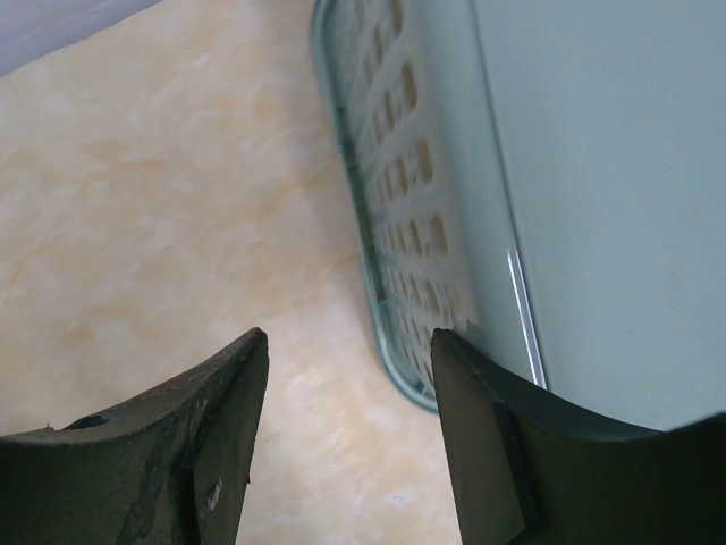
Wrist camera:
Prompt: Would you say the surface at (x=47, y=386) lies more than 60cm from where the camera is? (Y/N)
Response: N.

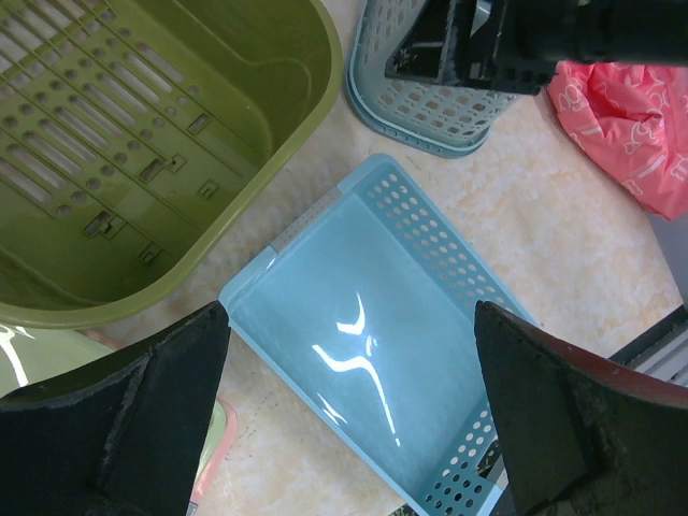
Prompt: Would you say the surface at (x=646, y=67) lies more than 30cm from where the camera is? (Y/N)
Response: Y.

